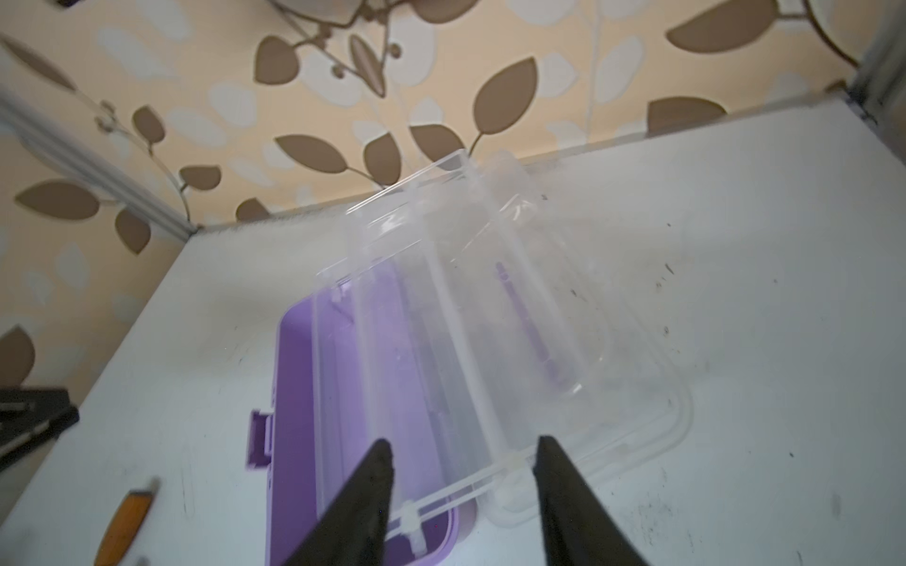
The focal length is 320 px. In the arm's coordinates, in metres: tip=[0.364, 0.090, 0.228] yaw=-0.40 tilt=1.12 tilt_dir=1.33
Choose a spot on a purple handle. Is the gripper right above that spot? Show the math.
Purple handle: at (259, 421)
Going straight down, the gripper lands at: (545, 496)
Offset right in the image ≈ -0.248 m
Offset up in the image ≈ 0.058 m
Image right, in the arm's axes = (cos(yaw), sin(yaw)) = (cos(-0.40), sin(-0.40)) = (0.921, -0.389)
Image up, in the arm's axes = (-sin(yaw), cos(yaw)) = (0.389, 0.921)
Move = offset right × image right + offset up × image up = -0.248 × (0.921, -0.389) + 0.058 × (0.389, 0.921) = (-0.206, 0.150) m
New position = tip + move = (0.364, 0.090) + (-0.206, 0.150) = (0.158, 0.240) m
Distance to move = √((-0.206)² + 0.150²) = 0.255 m
Lined up (within 0.02 m)? 0.255 ≥ 0.02, so no
